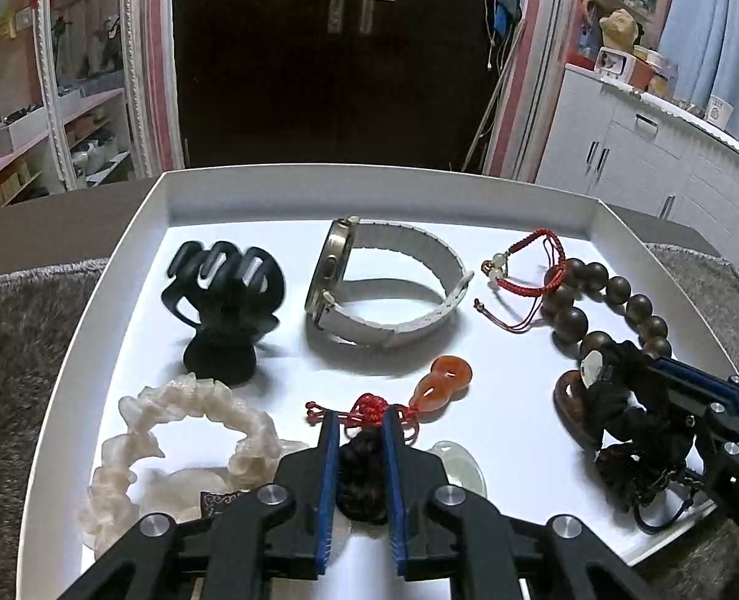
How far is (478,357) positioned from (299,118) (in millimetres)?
1644

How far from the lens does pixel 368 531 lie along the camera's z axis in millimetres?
108

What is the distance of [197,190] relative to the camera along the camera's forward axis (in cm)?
22.0

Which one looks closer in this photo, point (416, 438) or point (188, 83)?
point (416, 438)

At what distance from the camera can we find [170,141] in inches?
53.76

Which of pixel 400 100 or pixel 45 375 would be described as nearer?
pixel 45 375

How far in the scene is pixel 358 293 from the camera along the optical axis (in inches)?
7.67

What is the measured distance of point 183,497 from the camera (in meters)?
0.10

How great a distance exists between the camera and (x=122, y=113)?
5.224ft

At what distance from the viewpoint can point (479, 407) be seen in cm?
15.1

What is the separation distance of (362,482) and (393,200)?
0.19m

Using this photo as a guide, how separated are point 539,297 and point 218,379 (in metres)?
0.17

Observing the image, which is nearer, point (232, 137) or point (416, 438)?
point (416, 438)

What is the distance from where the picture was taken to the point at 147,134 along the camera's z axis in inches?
45.56

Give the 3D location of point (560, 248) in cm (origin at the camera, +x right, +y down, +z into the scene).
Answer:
(11.1, -3.1, 20.1)

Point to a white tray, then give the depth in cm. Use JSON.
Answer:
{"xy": [70, 369], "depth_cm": 10.3}

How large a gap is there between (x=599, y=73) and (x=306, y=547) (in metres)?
1.61

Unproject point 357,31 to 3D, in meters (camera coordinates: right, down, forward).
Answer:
(-0.041, -1.131, 1.306)
